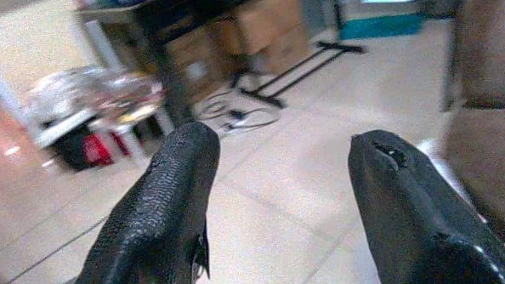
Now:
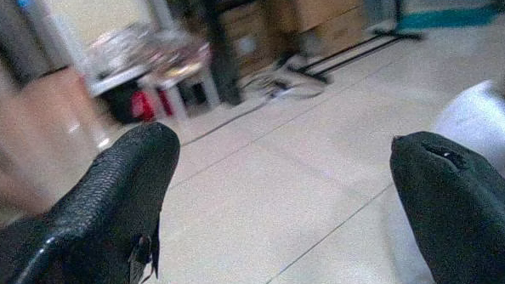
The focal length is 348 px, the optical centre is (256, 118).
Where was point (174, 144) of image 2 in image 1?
on the gripper
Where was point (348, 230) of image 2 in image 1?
[321, 273]
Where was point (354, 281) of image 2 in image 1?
out of view
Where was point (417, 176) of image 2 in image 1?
on the gripper
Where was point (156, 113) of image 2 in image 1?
[112, 155]
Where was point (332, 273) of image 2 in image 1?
out of view
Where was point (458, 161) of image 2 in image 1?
on the gripper
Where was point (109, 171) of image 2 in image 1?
on the gripper
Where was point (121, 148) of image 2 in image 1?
on the gripper
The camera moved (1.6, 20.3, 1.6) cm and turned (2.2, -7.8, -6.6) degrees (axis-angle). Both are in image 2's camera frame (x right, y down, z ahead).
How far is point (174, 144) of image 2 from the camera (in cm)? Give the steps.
Match in image 1: it moves with the camera, so can't triangulate
Estimated depth ≈ 10.3 cm
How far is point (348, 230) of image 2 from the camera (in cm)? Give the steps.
Match in image 1: (321, 273)
Lens distortion: small
Corrected for the turn = (321, 273) rotated by (-2.2, 7.8, 6.6) degrees = (353, 304)
Shift in y = 304 - 230 = 74 px
Pixels from centre = 304 - 118 = 186 px
Depth = (focal length * move down - pixels from centre * move ahead) / shift = (348 * 20.3 - 186 * 1.6) / 74 = (7064.4 - 297.6) / 74 = 6766.8 / 74 = 91.4 cm
